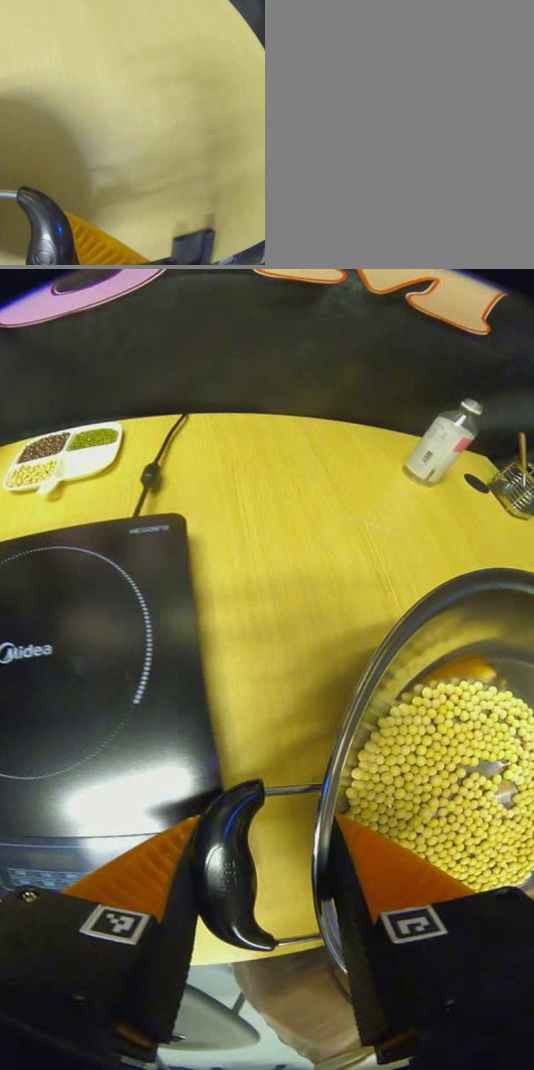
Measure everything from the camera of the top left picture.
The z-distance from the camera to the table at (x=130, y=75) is 285 mm.
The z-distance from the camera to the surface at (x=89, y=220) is 246 mm.
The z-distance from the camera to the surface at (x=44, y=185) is 249 mm.
